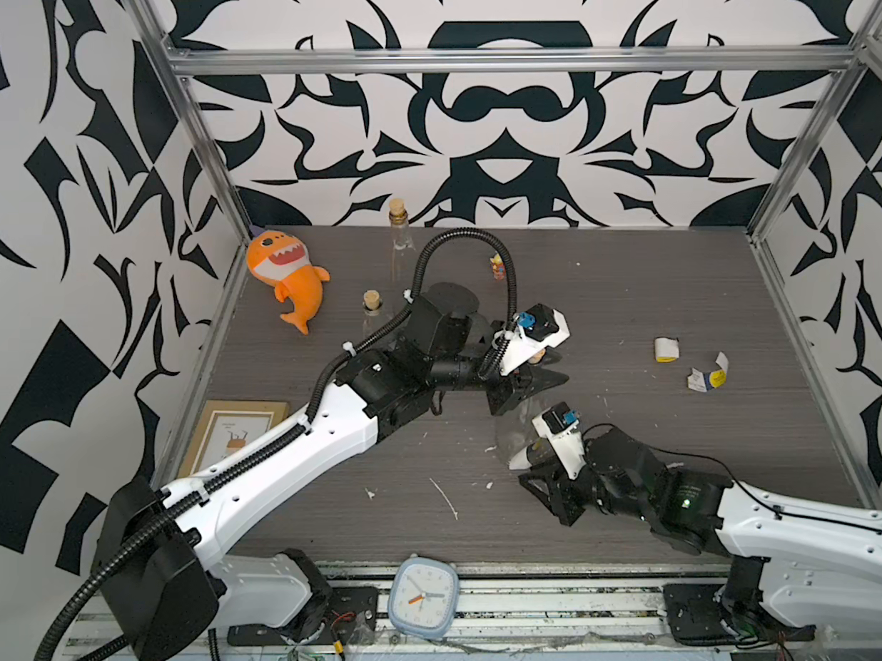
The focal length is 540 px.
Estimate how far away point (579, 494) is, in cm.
69.8
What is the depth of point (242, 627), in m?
0.74
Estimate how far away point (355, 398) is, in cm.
52.0
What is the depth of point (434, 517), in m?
0.85
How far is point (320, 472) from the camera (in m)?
0.49
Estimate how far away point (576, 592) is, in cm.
78.7
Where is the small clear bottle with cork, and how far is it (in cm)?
(372, 299), 76.5 cm
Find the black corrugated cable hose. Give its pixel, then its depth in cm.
(257, 454), 45.3 cm
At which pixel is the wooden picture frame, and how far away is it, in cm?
(222, 425), 92.3 cm
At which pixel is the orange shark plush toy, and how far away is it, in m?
(294, 279), 1.061 m
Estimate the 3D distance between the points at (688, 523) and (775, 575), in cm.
15.8
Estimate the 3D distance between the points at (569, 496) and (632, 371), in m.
0.37
